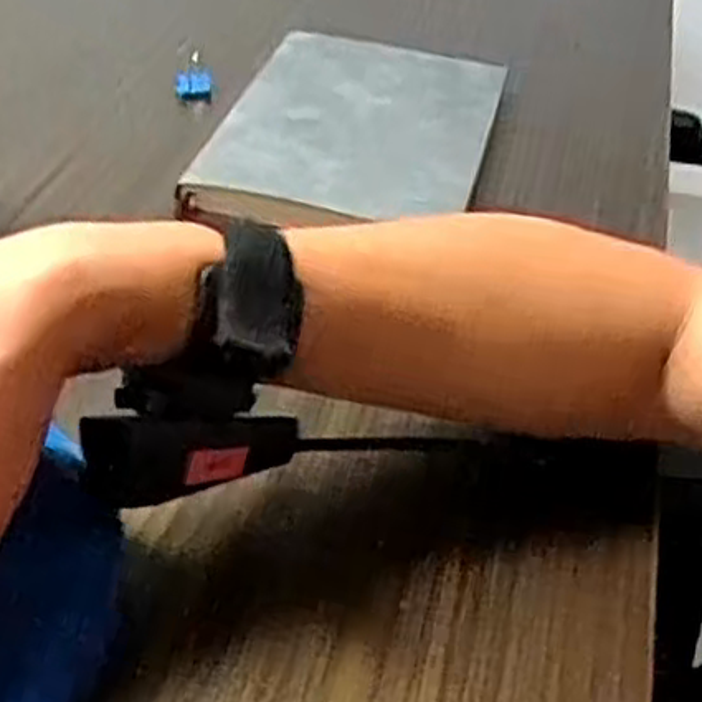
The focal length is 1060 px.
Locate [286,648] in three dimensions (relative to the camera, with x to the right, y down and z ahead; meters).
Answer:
(-0.021, 0.097, 0.338)

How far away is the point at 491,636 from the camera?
13.70 inches

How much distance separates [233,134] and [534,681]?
349mm

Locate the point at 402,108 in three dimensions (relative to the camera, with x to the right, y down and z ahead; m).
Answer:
(0.029, -0.138, 0.627)

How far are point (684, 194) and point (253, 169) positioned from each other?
629 mm

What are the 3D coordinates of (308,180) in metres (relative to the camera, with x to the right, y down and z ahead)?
(-0.022, -0.086, 0.555)

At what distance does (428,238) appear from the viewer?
360mm

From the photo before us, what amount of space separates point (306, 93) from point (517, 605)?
1.215 ft

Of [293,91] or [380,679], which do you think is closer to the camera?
[380,679]

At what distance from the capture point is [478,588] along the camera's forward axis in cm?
35.8

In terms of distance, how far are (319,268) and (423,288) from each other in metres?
0.037

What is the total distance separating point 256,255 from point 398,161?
28.9 centimetres

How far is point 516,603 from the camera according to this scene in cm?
35.8

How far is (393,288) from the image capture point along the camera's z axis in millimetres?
347

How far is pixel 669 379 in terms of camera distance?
381 mm

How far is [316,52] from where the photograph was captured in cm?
66.8

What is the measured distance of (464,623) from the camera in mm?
348

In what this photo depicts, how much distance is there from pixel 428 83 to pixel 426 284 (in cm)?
33.0

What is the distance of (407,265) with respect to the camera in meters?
0.348
